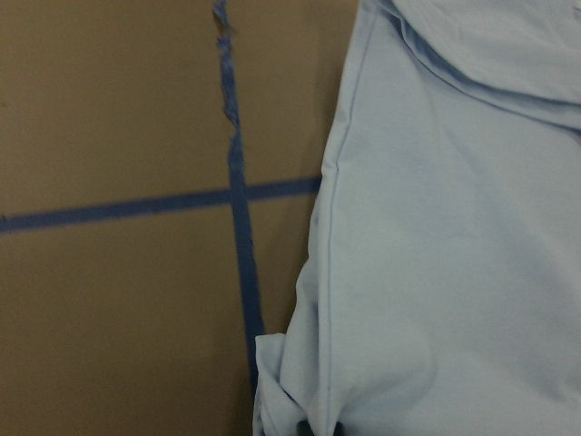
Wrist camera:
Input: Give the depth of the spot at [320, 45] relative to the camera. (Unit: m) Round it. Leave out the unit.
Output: 0.28
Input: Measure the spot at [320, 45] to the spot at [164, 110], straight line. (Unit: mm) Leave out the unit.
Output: 112
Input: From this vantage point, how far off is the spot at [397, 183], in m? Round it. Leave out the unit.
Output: 0.24
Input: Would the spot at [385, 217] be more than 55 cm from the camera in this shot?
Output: no
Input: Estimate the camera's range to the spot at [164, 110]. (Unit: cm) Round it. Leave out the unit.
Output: 27
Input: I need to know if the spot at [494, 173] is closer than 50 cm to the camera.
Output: yes
